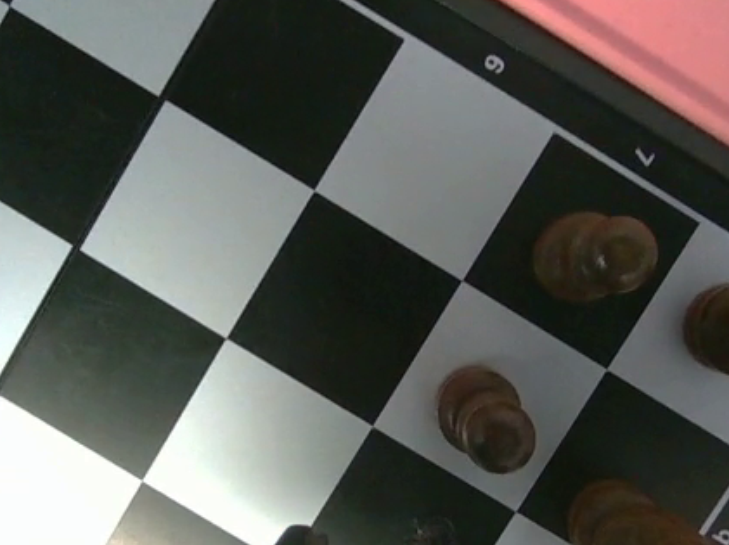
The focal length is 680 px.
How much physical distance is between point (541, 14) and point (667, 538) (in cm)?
9.2

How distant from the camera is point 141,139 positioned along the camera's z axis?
12.5 cm

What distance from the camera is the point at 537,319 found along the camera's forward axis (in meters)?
0.125

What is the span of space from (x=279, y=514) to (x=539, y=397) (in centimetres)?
5.3

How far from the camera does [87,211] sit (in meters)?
0.125

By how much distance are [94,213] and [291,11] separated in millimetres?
51

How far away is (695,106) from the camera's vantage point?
0.125 m

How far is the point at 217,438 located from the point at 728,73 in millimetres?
123

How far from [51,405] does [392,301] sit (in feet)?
0.219

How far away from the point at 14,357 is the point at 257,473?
0.050 metres

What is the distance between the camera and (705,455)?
12.4 centimetres

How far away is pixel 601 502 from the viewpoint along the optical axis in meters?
0.117

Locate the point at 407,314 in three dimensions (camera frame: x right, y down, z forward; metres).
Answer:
(0.008, 0.008, 0.125)

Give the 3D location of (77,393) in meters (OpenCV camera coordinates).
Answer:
(-0.054, 0.023, 0.125)

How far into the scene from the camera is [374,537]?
124 millimetres

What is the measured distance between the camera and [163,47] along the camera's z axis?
126 millimetres

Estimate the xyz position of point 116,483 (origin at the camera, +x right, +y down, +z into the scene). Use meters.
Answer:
(-0.047, 0.040, 0.125)

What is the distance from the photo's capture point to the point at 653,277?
125mm
